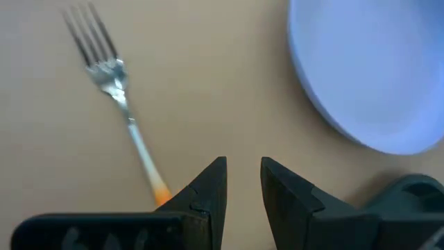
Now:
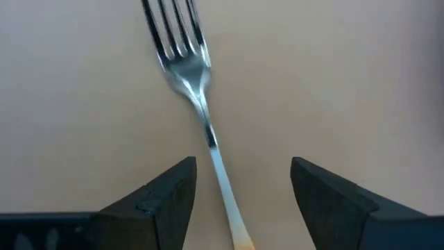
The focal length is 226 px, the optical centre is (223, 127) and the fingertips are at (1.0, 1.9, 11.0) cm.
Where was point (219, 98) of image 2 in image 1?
[135, 94]
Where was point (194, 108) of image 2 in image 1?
[116, 102]
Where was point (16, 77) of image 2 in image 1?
out of view
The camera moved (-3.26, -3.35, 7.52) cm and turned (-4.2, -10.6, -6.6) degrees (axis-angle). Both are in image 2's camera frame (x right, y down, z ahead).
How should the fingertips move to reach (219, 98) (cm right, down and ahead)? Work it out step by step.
Same point in image 1: (135, 94)
Lens distortion: small
Without the rotation = (135, 94) rotated by (4.2, 10.6, 6.6) degrees = (184, 72)
Parallax in x = 184 - 219 = -35 px
Pixels from centre = 184 - 223 = -39 px
Depth = (focal length * move right - pixels from centre * move ahead) / parallax = (226 * (-3.26) - (-39) * 7.52) / (-35) = (-736.76 - (-293.28)) / (-35) = -443.48 / (-35) = 12.7 cm
Right of the camera = (x - centre x) * depth / focal length = (219 - 223) * 12.7 / 226 = -0.2 cm
Down from the camera = (y - centre y) * depth / focal length = (98 - 127) * 12.7 / 226 = -1.6 cm
Offset = (right, down, depth) - fingertips = (-0.2, -1.6, 12.7) - (1.0, 1.9, 11.0) = (-1.2, -3.5, 1.7) cm
Between the fingers? no
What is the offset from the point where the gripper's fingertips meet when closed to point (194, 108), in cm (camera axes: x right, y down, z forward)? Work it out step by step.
Same point in image 1: (116, 102)
Lens distortion: small
Without the rotation = (116, 102) rotated by (4.2, 10.6, 6.6) degrees = (167, 78)
Parallax in y = 78 - 108 = -30 px
Pixels from centre = 78 - 127 = -49 px
Depth = (focal length * move down - pixels from centre * move ahead) / parallax = (226 * (-3.35) - (-49) * 7.52) / (-30) = (-757.1 - (-368.48)) / (-30) = -388.62 / (-30) = 13.0 cm
Right of the camera = (x - centre x) * depth / focal length = (194 - 223) * 13.0 / 226 = -1.7 cm
Down from the camera = (y - centre y) * depth / focal length = (108 - 127) * 13.0 / 226 = -1.1 cm
Offset = (right, down, depth) - fingertips = (-1.7, -1.1, 13.0) - (1.0, 1.9, 11.0) = (-2.7, -3.0, 2.0) cm
Between the fingers? no
